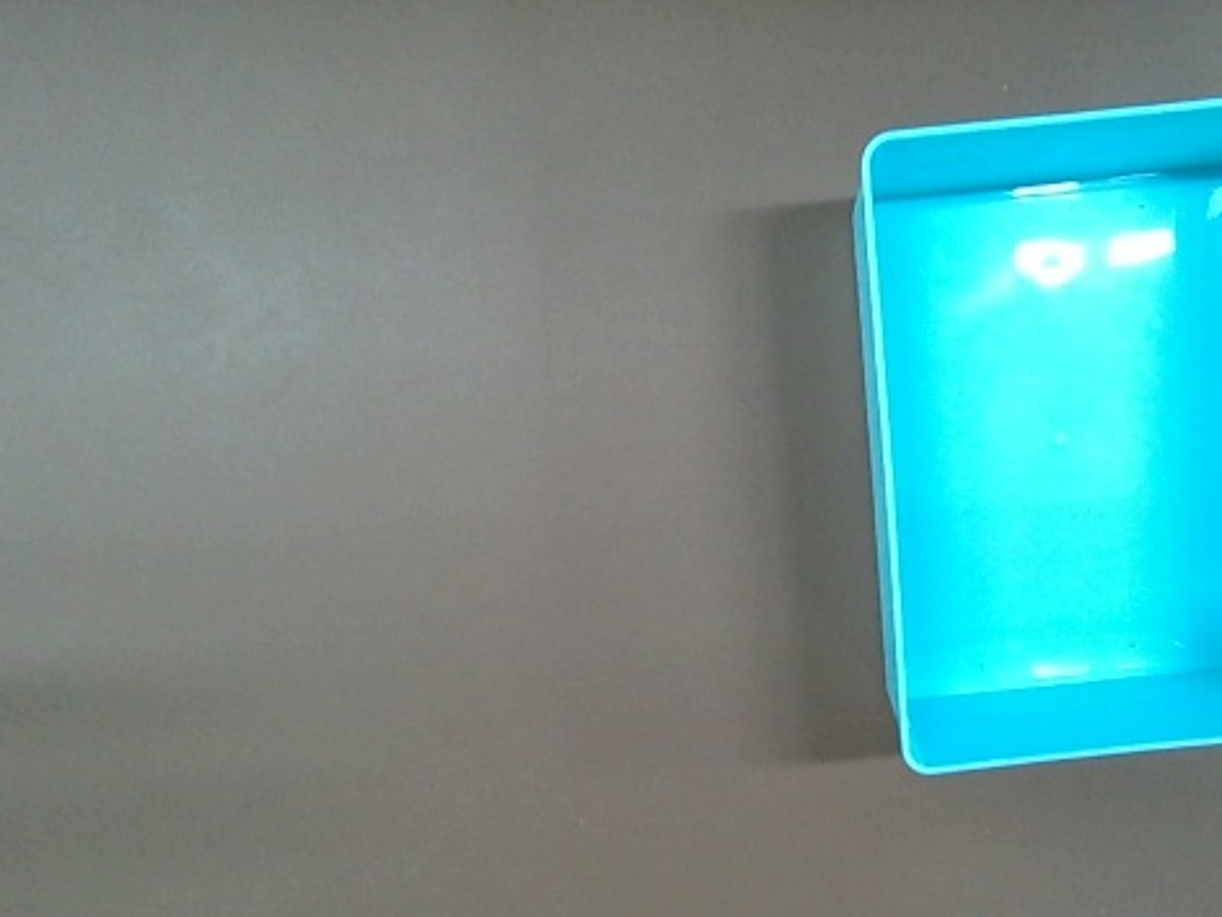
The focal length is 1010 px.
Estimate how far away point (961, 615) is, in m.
0.616
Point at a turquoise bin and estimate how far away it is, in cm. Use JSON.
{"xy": [1114, 299], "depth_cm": 58.4}
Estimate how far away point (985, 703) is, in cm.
61.0
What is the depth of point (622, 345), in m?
0.586
